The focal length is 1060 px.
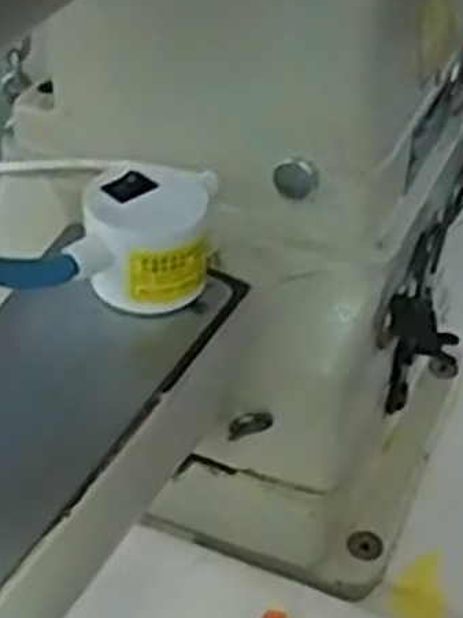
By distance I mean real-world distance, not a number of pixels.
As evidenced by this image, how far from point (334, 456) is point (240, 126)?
128 mm

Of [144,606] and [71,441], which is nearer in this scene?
[71,441]

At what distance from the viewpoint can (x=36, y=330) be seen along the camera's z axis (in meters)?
0.32

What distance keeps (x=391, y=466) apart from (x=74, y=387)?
0.21 metres

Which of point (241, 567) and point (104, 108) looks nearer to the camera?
point (104, 108)

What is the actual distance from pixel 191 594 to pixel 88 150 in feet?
0.56

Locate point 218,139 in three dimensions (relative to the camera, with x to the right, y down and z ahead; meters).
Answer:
(-0.004, -0.054, 0.349)

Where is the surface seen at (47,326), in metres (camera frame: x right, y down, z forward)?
(-0.054, 0.006, 0.324)

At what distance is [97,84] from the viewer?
1.170 ft

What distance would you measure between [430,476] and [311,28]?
0.24m

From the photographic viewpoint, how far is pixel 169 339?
322 millimetres

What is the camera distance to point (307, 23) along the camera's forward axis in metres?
0.31

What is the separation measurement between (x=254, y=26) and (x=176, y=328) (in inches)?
3.60

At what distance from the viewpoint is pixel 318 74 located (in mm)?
324

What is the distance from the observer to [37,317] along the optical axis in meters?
0.33

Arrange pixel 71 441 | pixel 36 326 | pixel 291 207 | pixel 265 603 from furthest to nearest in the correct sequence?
pixel 265 603 > pixel 291 207 > pixel 36 326 > pixel 71 441

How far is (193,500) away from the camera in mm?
432

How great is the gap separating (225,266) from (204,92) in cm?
5.5

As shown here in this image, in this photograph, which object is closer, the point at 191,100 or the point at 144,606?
the point at 191,100

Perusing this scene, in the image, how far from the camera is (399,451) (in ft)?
1.58

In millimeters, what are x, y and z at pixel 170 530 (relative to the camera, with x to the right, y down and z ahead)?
(-25, 92, 440)

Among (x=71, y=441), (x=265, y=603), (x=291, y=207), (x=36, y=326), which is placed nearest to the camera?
(x=71, y=441)

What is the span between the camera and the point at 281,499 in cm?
40.7
